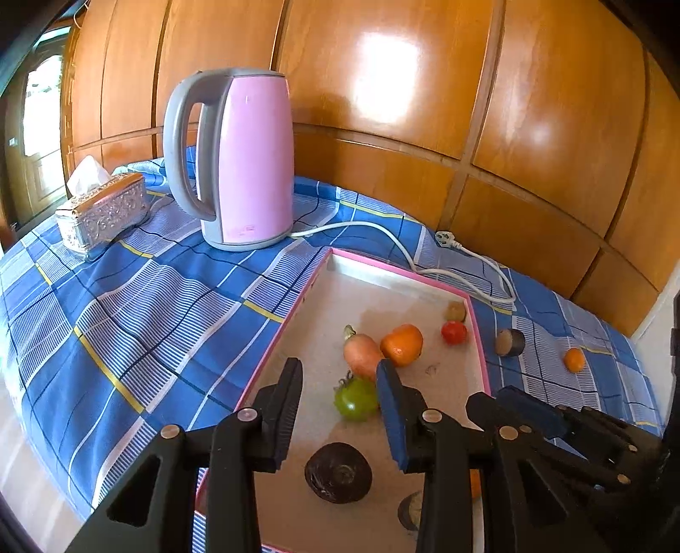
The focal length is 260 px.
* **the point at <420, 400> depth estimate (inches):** 3.5
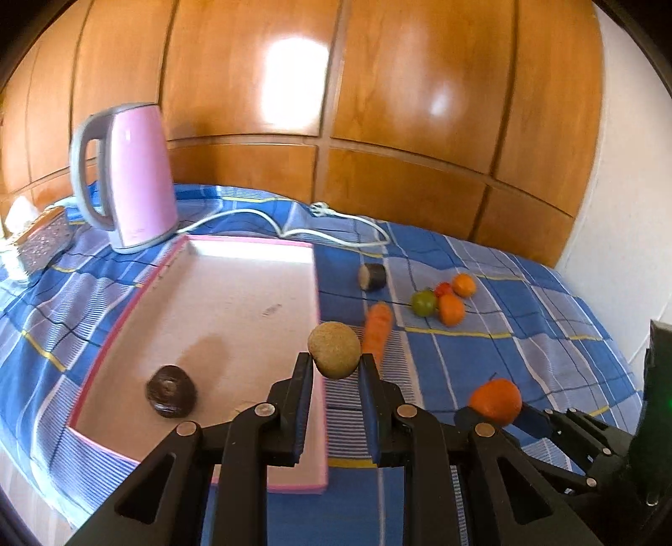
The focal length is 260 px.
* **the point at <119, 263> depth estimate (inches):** 11.6
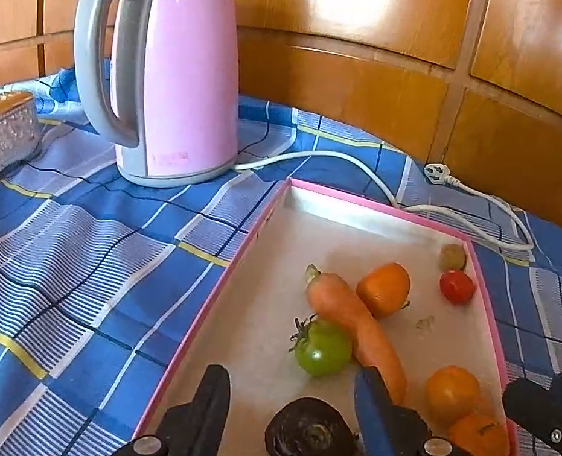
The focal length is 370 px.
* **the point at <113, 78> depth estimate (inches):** 12.5
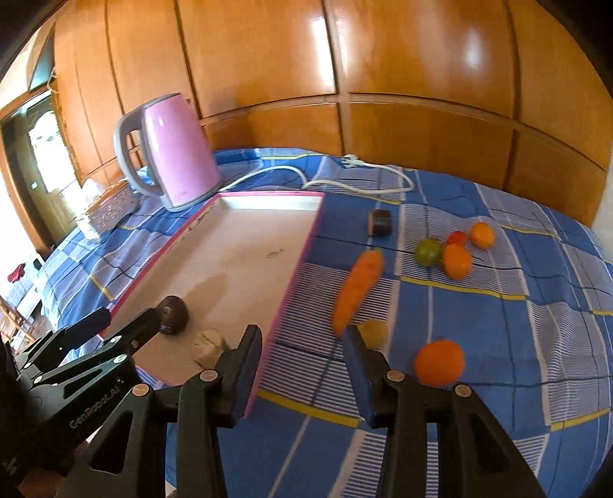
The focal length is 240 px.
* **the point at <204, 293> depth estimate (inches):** 9.7
